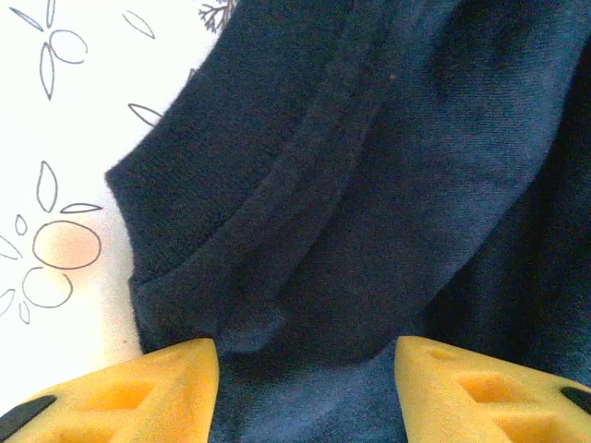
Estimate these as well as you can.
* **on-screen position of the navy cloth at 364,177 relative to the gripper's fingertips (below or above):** above
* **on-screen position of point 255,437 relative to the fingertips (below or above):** below
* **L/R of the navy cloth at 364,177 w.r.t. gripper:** right
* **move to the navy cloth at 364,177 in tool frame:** 1.4 cm to the right, 4.3 cm up, 1.5 cm forward
